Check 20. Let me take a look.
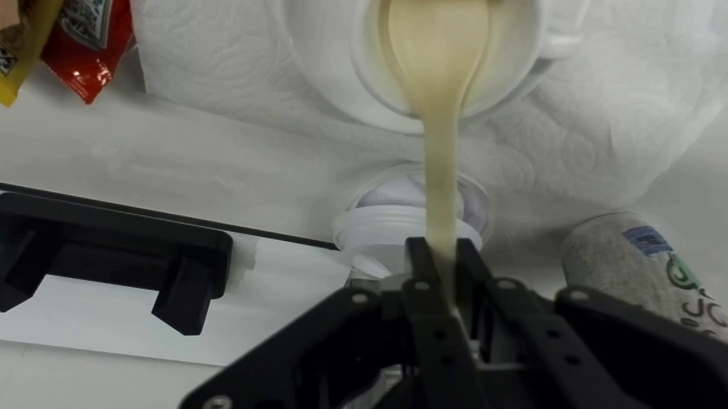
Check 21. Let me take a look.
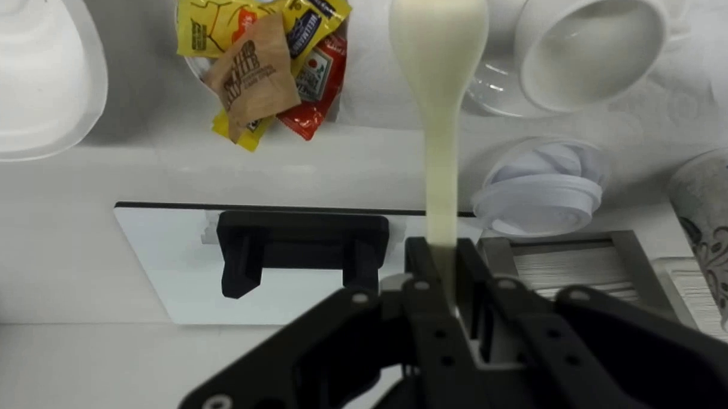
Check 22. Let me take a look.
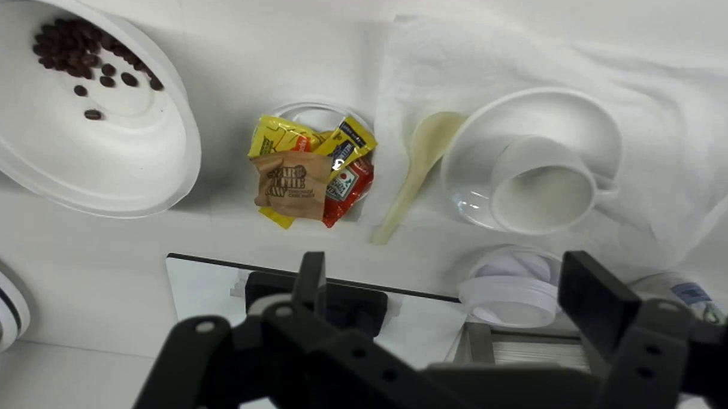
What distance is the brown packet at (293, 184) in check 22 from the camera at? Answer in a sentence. It's roughly 11.6 inches from the lens.
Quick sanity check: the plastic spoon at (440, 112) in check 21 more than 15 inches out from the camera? No.
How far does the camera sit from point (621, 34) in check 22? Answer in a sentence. I'd say 10.1 inches.
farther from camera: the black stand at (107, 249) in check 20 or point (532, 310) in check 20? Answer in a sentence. It would be the black stand at (107, 249) in check 20.
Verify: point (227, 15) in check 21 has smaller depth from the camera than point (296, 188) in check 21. Yes.
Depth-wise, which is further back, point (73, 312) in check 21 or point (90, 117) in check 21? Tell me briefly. point (73, 312) in check 21
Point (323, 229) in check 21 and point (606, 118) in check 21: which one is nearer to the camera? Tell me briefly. Closer: point (606, 118) in check 21
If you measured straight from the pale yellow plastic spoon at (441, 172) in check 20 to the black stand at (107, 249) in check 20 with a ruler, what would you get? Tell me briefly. About 8.6 inches apart.
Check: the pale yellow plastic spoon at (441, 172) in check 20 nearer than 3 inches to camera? No.
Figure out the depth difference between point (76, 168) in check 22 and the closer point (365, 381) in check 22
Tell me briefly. By about 9.3 inches.
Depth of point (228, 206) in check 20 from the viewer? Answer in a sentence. It's 10.5 inches away.
